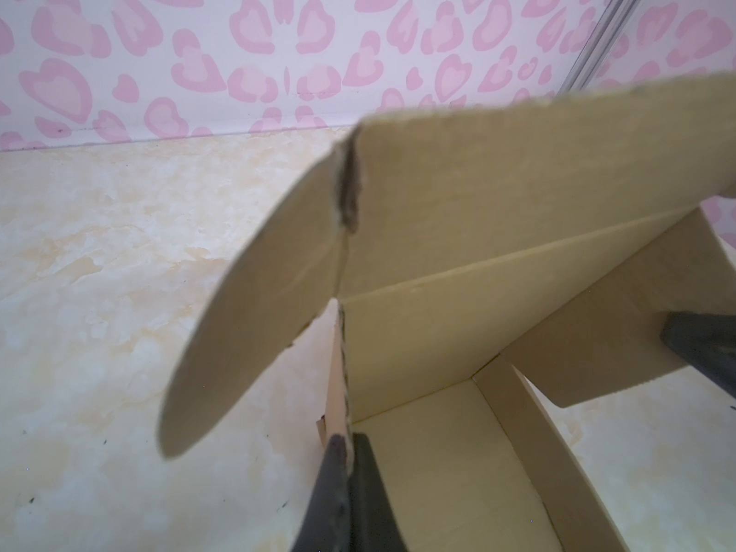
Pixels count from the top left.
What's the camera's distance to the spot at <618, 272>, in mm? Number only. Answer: 154
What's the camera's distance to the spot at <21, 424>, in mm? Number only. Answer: 220
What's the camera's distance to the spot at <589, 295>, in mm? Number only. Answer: 168
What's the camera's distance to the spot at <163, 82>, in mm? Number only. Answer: 421
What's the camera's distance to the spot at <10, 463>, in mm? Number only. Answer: 206
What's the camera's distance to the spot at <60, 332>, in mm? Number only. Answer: 264
